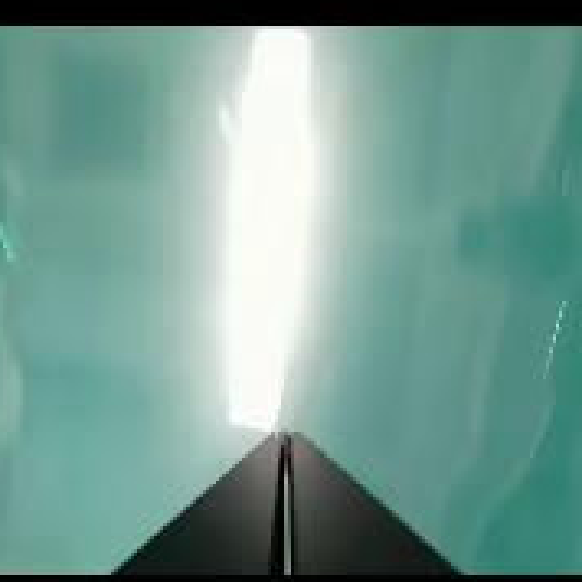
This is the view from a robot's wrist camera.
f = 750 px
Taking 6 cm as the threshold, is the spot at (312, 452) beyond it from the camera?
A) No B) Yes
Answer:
B
